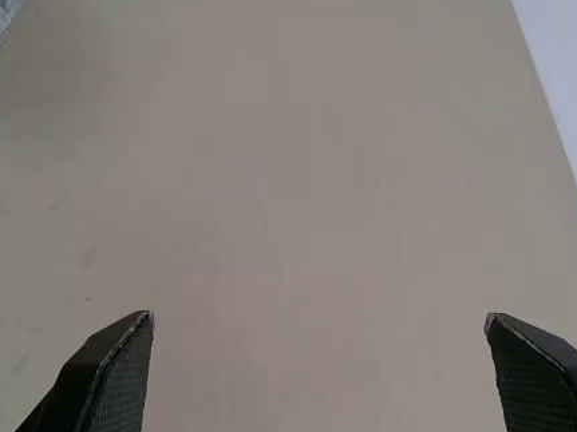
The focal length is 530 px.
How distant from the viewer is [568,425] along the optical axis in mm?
76

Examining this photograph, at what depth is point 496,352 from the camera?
0.103 meters

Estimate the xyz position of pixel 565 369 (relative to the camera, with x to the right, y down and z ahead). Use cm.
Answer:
(4.2, 2.3, 8.0)

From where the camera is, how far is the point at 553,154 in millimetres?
571

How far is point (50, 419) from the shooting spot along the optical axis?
69 millimetres

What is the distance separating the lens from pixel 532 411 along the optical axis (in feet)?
0.284

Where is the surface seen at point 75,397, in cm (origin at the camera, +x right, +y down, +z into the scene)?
(-3.0, 2.6, 7.2)

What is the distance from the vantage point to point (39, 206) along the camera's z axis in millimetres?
190

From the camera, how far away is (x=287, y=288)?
259 mm

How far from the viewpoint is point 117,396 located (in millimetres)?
80

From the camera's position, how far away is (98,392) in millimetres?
74
